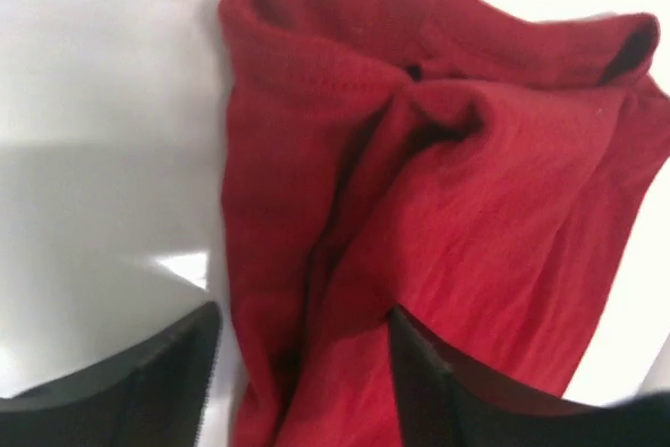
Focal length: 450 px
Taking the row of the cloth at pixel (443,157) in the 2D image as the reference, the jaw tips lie below it.
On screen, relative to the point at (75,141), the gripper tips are lower.
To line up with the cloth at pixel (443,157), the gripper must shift right.
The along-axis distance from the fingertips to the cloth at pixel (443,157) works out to 3cm.
